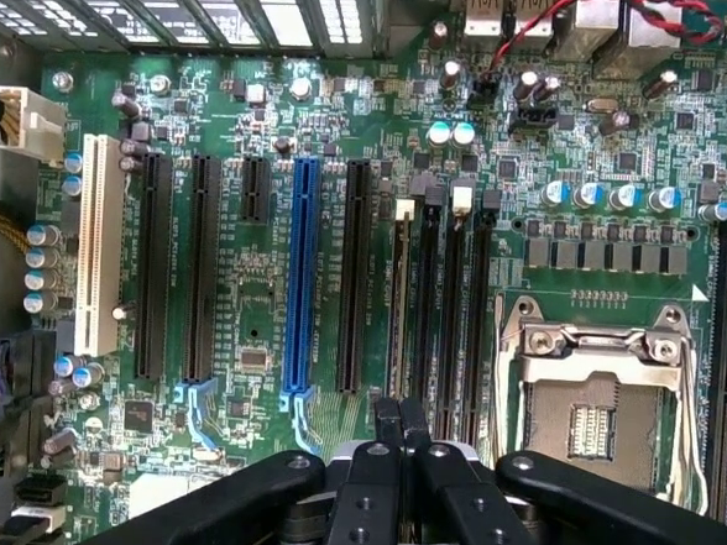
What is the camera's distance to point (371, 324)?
0.631ft

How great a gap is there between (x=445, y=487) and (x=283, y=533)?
0.034 metres

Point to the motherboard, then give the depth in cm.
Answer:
[250, 110], 19.6 cm

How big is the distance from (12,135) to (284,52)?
104 millimetres

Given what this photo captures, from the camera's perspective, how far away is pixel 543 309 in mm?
189

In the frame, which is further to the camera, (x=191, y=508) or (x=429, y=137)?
(x=429, y=137)

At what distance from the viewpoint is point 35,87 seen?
0.200 meters

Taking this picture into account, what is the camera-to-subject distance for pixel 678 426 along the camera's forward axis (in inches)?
7.14

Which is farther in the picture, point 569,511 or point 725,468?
point 725,468

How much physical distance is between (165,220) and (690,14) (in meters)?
0.212

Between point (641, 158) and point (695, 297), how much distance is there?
57 mm

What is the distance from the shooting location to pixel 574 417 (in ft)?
0.614

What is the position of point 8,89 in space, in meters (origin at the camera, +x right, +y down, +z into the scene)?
(-0.130, -0.067, 0.175)

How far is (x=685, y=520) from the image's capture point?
3.22 inches

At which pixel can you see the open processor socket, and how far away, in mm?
[595,405], 187 mm

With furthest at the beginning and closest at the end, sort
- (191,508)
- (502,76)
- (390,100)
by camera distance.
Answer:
(390,100) → (502,76) → (191,508)

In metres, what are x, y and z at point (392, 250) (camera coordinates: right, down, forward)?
(0.011, -0.009, 0.190)

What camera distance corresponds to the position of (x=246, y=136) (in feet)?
0.642

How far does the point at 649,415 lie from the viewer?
186 mm

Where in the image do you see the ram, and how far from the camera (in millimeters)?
[399, 297], 190 millimeters
